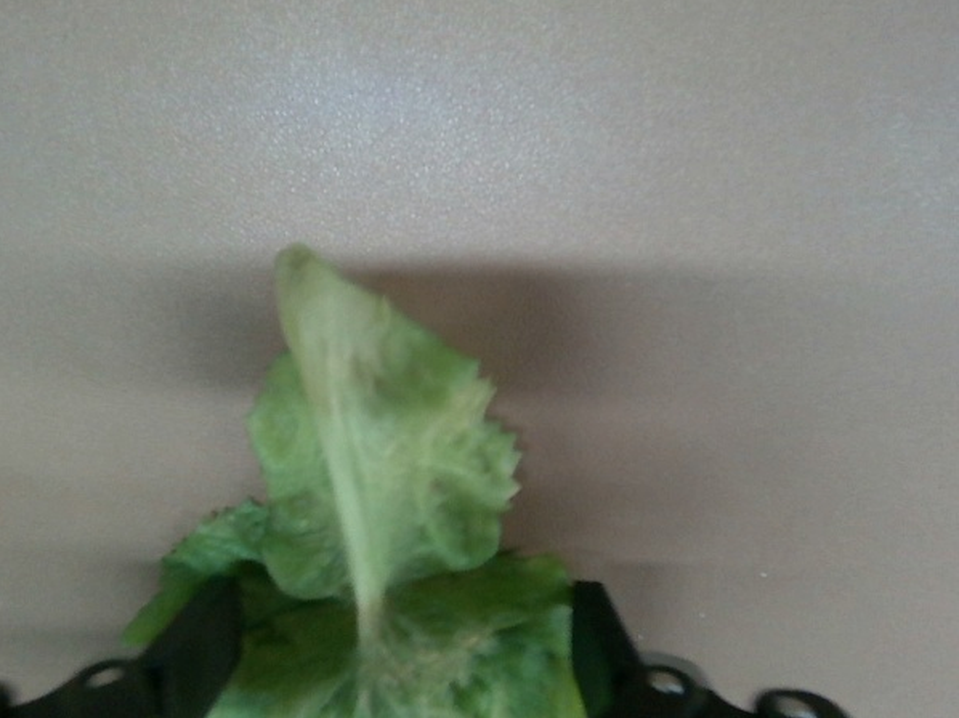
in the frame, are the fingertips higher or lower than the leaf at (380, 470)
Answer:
lower
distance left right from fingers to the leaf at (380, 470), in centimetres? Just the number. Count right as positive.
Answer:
-0.3
